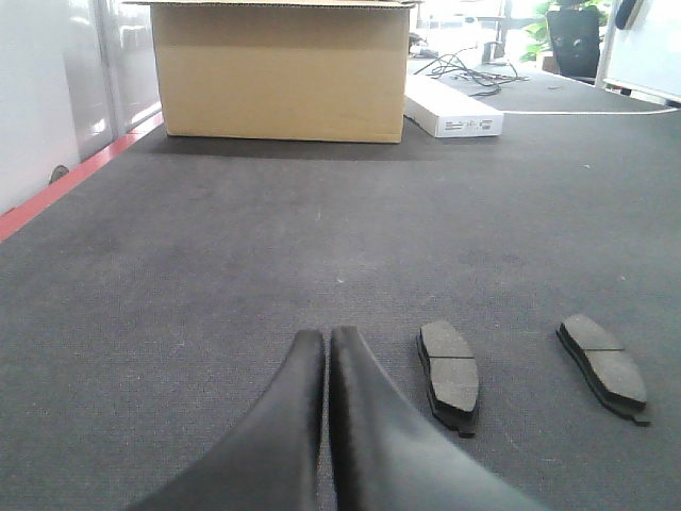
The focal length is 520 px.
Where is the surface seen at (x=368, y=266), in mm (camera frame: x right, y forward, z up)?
(43, 539, -36)

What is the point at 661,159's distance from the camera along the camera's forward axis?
93.9 centimetres

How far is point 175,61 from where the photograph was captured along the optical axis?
968 millimetres

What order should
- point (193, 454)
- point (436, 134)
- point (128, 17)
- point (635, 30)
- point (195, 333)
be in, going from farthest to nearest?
point (635, 30) > point (128, 17) > point (436, 134) > point (195, 333) > point (193, 454)

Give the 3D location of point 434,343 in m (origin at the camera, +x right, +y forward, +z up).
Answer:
(0.081, 0.398, -0.085)

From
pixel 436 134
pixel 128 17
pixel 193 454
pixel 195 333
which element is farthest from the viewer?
pixel 128 17

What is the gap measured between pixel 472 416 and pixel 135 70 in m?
1.13

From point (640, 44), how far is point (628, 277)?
139.0 cm

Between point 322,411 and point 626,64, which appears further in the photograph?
point 626,64

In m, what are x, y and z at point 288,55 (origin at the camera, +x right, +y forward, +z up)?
(-0.069, 0.955, 0.319)

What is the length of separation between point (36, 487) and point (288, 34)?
0.82 meters

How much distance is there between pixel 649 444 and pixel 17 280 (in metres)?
0.53

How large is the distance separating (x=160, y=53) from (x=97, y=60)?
140 millimetres

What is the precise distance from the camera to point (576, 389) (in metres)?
0.37

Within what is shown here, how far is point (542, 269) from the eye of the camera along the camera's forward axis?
0.54 metres

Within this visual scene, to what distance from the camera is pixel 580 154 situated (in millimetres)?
963

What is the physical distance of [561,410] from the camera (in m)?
0.35

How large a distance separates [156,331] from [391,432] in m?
0.39

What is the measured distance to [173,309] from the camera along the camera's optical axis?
46.0cm

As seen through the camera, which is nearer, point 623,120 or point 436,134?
point 436,134

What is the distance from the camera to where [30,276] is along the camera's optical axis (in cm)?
51.3

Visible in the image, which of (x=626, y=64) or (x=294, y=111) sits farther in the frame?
(x=626, y=64)

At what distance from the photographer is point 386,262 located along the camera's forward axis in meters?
0.55
